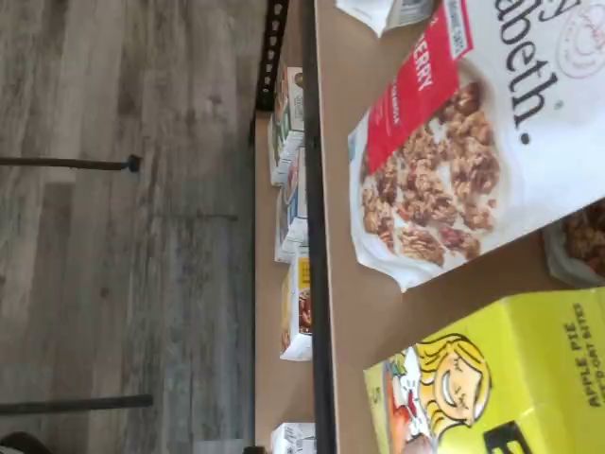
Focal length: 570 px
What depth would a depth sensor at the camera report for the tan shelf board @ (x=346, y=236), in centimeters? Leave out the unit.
36.5
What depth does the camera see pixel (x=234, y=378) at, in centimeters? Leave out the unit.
101.6
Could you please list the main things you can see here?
I can see a granola bag, a yellow box with a cartoon face, several small cartons, brown shelves with black metal framing, and a wood-look floor.
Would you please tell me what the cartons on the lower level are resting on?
A brown shelf board.
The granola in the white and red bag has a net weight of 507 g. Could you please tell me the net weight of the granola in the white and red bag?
The granola has a net weight of 507 g.
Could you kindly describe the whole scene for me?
The view looks down past the edge of a shelving unit with brown boards and a black metal frame. Packaged foods sit on the upper shelf at the right, and smaller cartons stand in a line on a level below. To the left is a grey wood-look floor with thin dark rods reaching across it.
